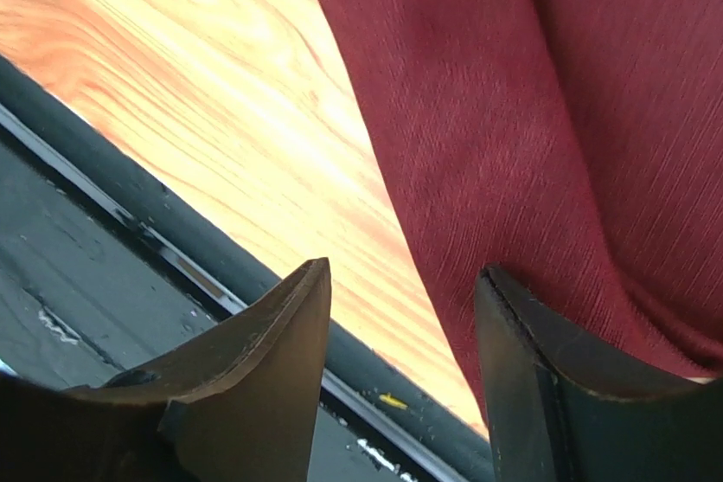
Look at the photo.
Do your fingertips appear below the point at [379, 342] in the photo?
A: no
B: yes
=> A
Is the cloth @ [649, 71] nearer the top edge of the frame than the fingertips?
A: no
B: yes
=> B
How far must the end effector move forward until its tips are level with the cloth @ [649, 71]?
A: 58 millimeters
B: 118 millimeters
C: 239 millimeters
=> A
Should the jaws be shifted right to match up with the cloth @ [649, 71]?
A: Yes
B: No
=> A
